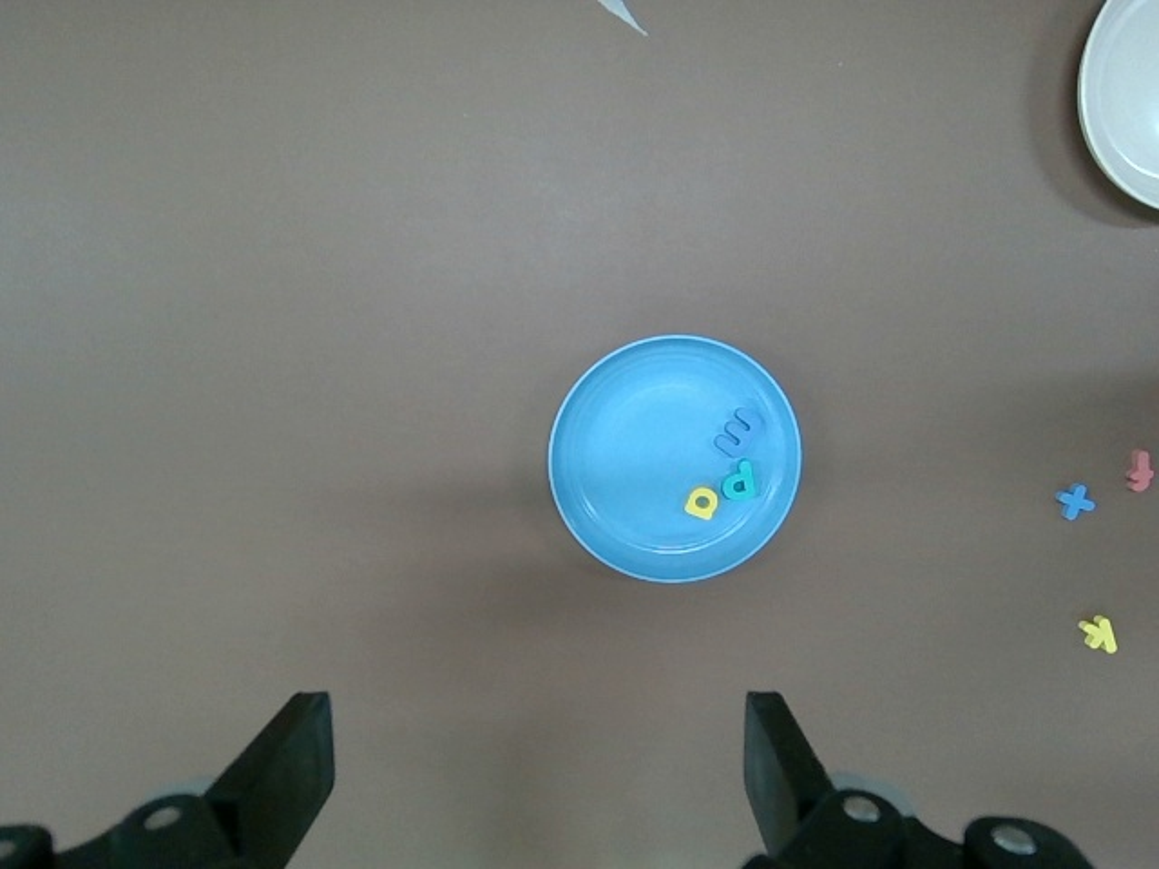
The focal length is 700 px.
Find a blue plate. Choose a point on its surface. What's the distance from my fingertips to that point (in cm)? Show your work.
Where the fingertips would meet: pixel (541, 707), depth: about 16.4 cm
Blue plate: pixel (674, 451), depth: about 56.5 cm
Forward = object depth - fingertip depth = 56.5 - 16.4 = 40.1 cm
Right of the fingertips: about 8.2 cm
Down from the fingertips: about -5.5 cm
Distance = sqrt(forward^2 + right^2 + down^2) = sqrt(40.1^2 + 8.2^2 + (-5.5)^2) = 41.3 cm
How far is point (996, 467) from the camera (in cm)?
57.2
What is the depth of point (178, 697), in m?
0.609
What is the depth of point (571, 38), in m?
0.519
